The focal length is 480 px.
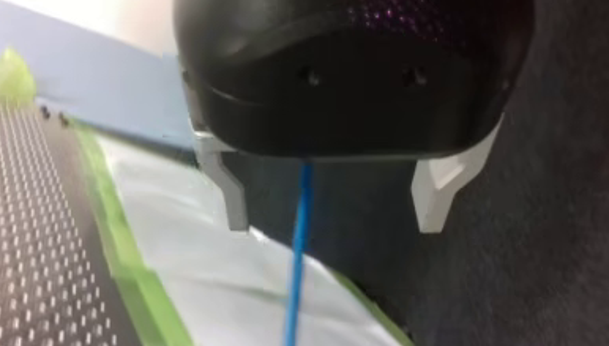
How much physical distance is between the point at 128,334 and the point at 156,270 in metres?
0.122

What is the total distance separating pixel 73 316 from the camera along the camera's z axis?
0.369 meters

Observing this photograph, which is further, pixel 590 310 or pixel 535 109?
pixel 535 109

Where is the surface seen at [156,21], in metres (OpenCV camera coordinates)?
(-0.426, -0.437, 1.403)

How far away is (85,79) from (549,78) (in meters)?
0.871

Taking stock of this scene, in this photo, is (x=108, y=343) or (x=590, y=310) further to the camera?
(x=590, y=310)

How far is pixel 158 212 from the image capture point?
0.657 meters

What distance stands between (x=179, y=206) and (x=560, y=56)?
1.755 ft

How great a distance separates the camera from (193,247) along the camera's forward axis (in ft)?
2.008

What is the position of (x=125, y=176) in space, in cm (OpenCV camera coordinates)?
(-26.7, 0.5, 71.5)

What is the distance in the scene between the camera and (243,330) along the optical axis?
1.585ft

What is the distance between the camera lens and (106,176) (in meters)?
0.673

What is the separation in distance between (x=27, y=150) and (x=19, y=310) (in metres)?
0.329

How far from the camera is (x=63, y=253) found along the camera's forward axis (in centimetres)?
44.1

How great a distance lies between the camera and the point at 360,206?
0.811 meters

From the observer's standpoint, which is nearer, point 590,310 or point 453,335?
point 590,310

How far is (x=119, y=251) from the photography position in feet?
1.628

